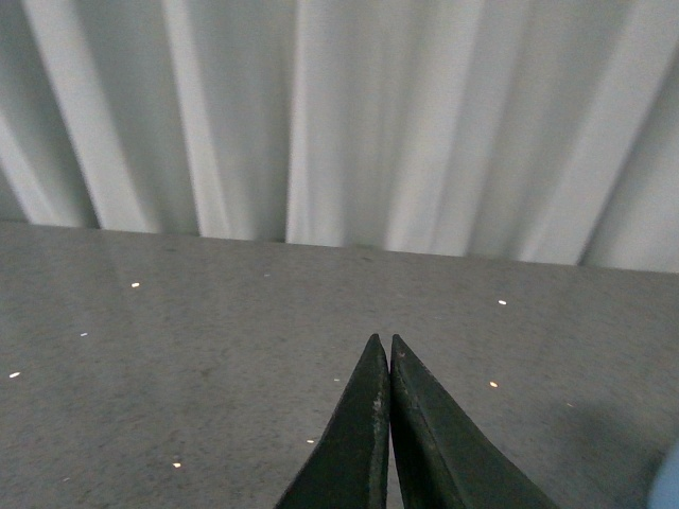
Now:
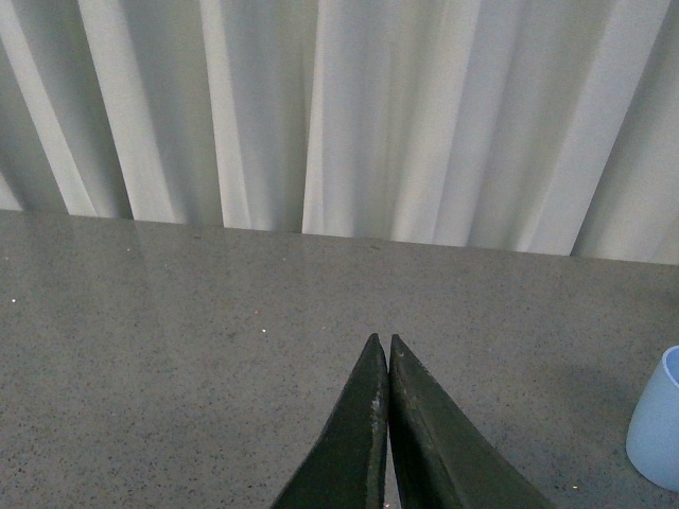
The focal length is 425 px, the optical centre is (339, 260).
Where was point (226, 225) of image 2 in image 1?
[204, 234]
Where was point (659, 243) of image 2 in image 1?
[674, 252]
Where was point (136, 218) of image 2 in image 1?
[104, 228]
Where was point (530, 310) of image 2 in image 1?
[537, 333]
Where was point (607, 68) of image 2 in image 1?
[628, 63]
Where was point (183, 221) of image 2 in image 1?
[156, 231]
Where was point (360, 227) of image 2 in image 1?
[350, 235]
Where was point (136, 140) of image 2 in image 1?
[98, 145]
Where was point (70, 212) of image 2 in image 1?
[33, 221]
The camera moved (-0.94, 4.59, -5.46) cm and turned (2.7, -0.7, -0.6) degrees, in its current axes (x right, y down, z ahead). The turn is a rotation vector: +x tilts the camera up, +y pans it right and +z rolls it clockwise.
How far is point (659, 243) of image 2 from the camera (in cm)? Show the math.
In image 1: (674, 252)
Lens distortion: small
With the camera's turn undone = (674, 252) rotated by (-2.7, 0.7, 0.6) degrees = (683, 276)
Disparity in y = 276 − 243 = 33 px
Pixels from centre = 276 − 260 = 16 px
Depth = (focal length × move down − pixels from centre × move ahead) ÷ disparity = (425 × 4.59 − 16 × (-5.46)) ÷ 33 = (1950.75 − (-87.36)) ÷ 33 = 2038.11 ÷ 33 = 61.8 cm
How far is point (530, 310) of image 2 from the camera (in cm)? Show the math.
In image 1: (537, 333)
Lens distortion: small
With the camera's turn undone = (537, 333) rotated by (-2.7, 0.7, 0.6) degrees = (544, 356)
Disparity in y = 356 − 310 = 46 px
Pixels from centre = 356 − 260 = 96 px
Depth = (focal length × move down − pixels from centre × move ahead) ÷ disparity = (425 × 4.59 − 96 × (-5.46)) ÷ 46 = (1950.75 − (-524.16)) ÷ 46 = 2474.91 ÷ 46 = 53.8 cm
